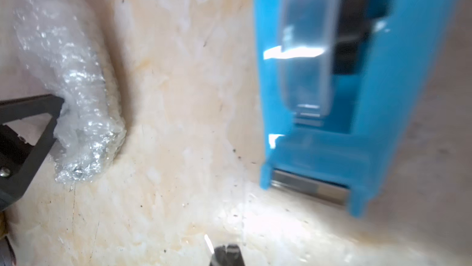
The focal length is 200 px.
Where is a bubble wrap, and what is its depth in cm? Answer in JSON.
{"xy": [63, 55], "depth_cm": 14.9}
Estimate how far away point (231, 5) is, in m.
0.119
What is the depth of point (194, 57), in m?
0.137
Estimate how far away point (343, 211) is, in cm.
10.6
